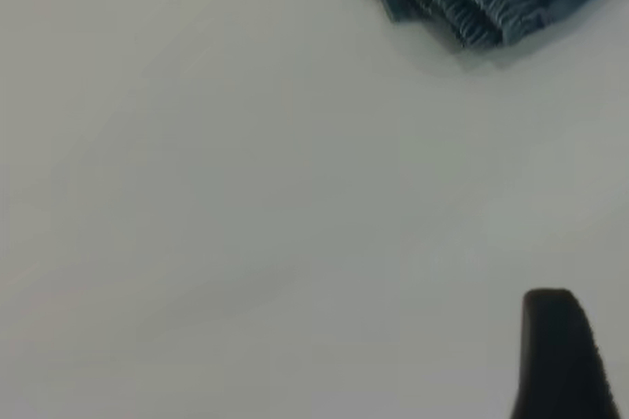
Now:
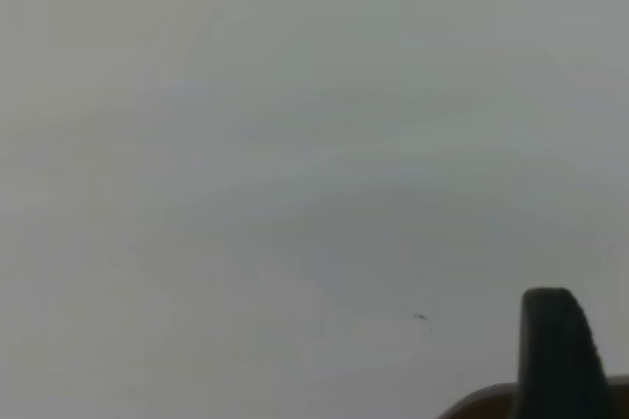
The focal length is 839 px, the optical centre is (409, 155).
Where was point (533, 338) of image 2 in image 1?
on the gripper
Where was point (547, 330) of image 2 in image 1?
on the gripper
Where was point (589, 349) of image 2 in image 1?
on the gripper
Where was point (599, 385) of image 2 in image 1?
on the gripper
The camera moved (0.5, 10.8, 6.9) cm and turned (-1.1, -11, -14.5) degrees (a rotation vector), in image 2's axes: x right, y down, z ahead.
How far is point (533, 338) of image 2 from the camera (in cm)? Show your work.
Match in image 1: it moves with the camera, so can't triangulate
Depth ~ 10.9 cm
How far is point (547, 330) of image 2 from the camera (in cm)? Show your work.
Match in image 1: it moves with the camera, so can't triangulate
Depth ~ 11.0 cm
